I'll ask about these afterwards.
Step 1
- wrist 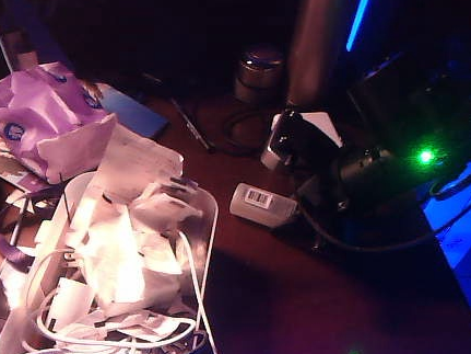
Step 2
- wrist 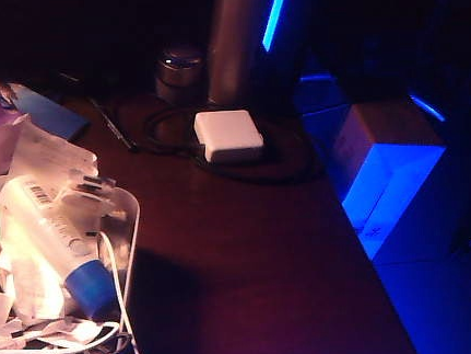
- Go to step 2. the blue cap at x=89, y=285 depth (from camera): 43.0 cm
